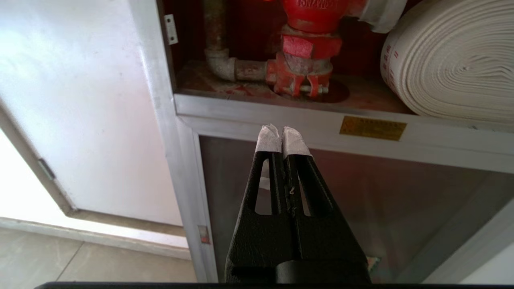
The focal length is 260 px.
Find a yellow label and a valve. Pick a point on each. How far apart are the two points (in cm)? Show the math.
Yellow label: pixel (372, 127), depth: about 39.9 cm
Valve: pixel (309, 39), depth: about 37.4 cm
Offset in the image plane: about 16.0 cm
Depth offset = 39.9 - 37.4 = 2.5 cm
Straight-line distance = sqrt(offset in the image plane^2 + depth offset^2) = sqrt(16.0^2 + 2.5^2) = 16.2 cm
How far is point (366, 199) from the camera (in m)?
0.506
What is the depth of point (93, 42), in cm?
61.5
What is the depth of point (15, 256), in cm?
116.6
